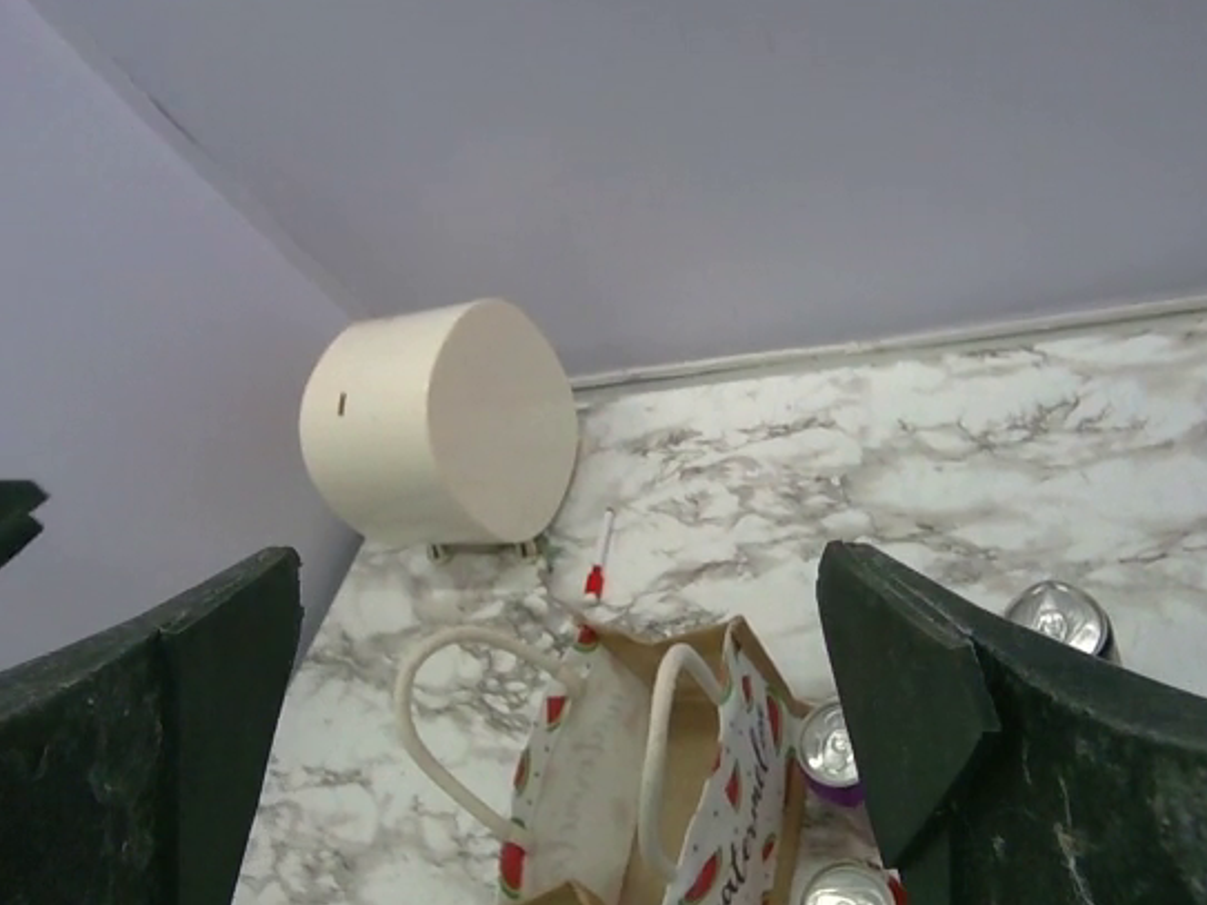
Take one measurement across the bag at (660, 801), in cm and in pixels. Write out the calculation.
Physical size ≈ 23.6 cm
Opposite edges: (464, 807), (802, 797)
Size in the image = √((802 - 464)² + (807 - 797)²) = 338 px
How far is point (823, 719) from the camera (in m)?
0.530
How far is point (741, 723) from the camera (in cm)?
55.3
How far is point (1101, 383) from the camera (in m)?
0.730
